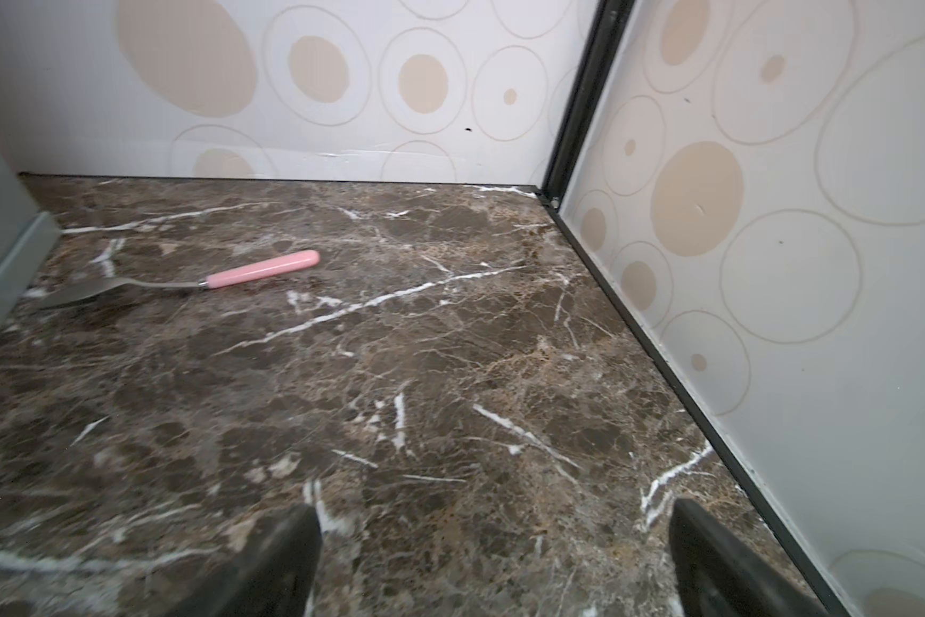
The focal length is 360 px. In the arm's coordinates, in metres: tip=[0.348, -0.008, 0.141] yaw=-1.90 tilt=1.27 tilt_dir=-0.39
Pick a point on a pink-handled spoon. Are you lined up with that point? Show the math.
Pink-handled spoon: at (80, 291)
Going straight down, the gripper lands at: (443, 612)
Gap right in the image ≈ -0.264 m
Gap up in the image ≈ 0.157 m
Image right, in the arm's axes = (cos(yaw), sin(yaw)) = (cos(-1.90), sin(-1.90)) = (-0.323, -0.946)
Image up, in the arm's axes = (-sin(yaw), cos(yaw)) = (0.946, -0.323)
Move = gap right × image right + gap up × image up = -0.264 × (-0.323, -0.946) + 0.157 × (0.946, -0.323) = (0.234, 0.199) m
New position = tip + move = (0.348, -0.008) + (0.234, 0.199) = (0.582, 0.191) m
Length of the move = √(0.234² + 0.199²) = 0.307 m
Lined up (within 0.02 m)? 0.307 ≥ 0.02, so no
